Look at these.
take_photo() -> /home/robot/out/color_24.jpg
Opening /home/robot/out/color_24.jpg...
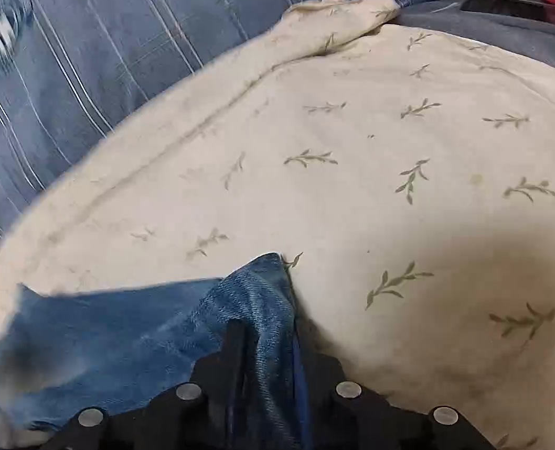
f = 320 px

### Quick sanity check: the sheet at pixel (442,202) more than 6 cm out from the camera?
Yes

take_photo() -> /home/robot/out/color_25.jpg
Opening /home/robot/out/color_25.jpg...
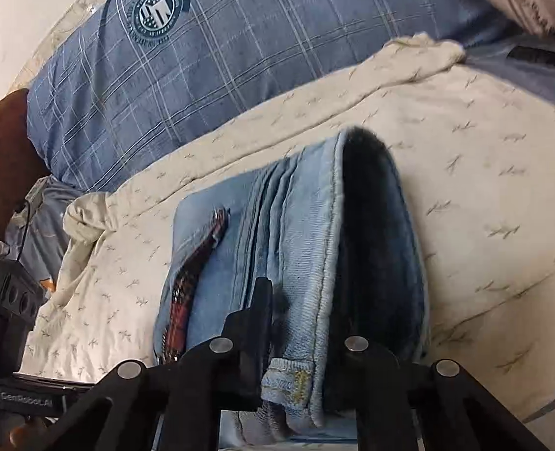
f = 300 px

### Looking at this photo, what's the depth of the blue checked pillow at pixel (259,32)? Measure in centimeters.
47.6 cm

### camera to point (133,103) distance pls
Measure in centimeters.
57.2 cm

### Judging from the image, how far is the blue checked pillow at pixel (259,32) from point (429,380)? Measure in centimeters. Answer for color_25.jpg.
57.3 cm

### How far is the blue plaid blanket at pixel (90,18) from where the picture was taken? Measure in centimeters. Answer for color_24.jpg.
33.4 cm

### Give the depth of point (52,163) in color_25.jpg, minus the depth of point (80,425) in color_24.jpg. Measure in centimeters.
62.1 cm

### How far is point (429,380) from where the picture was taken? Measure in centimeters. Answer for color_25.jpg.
6.6 cm

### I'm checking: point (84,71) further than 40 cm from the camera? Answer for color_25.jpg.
Yes

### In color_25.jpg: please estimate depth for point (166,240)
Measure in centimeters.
40.7 cm

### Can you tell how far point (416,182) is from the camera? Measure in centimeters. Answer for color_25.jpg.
24.4 cm

